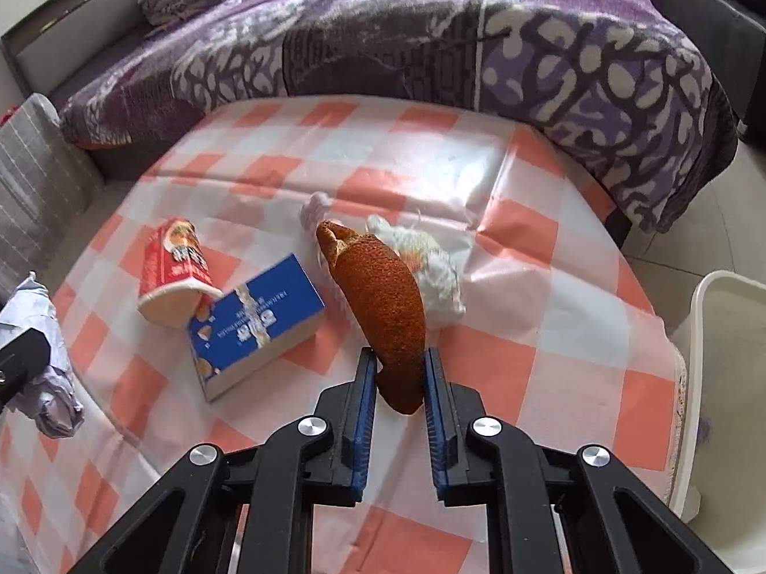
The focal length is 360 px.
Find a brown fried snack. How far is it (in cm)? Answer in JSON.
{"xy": [374, 279], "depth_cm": 11.9}
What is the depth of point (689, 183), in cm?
30.9
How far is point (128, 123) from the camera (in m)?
0.606
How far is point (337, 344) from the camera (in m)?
0.210
